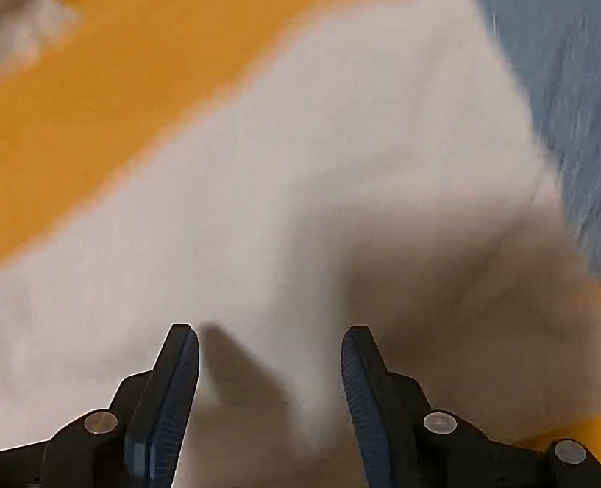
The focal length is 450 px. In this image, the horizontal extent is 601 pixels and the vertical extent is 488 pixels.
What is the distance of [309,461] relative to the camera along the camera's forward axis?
0.443 ft

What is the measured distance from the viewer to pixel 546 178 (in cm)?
13.9

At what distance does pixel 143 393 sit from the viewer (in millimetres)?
88

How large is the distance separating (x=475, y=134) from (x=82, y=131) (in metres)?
0.153

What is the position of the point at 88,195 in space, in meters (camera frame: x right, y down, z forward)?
(-0.084, -0.019, 0.166)

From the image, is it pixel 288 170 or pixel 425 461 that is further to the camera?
pixel 288 170

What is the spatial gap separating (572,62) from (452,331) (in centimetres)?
13.9

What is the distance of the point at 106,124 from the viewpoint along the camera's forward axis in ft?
0.548

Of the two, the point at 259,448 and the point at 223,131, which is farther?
the point at 223,131

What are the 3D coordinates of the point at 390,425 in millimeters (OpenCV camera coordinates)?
(17, 34, 81)

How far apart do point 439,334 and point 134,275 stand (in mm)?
108

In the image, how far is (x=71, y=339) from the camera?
0.160m

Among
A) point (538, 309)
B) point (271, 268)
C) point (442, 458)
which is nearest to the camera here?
point (442, 458)

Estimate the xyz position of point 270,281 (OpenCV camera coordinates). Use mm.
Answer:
(-10, 12, 149)

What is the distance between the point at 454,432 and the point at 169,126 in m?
0.143

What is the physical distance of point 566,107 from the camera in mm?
166

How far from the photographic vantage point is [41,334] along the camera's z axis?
0.163 m

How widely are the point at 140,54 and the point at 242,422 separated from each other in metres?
0.150

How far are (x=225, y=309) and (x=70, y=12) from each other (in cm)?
18.4

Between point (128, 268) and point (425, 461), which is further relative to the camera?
point (128, 268)

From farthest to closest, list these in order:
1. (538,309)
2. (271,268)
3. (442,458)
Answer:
(271,268) > (538,309) > (442,458)

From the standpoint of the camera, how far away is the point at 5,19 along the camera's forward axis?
0.181 m

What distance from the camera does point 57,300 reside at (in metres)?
0.164
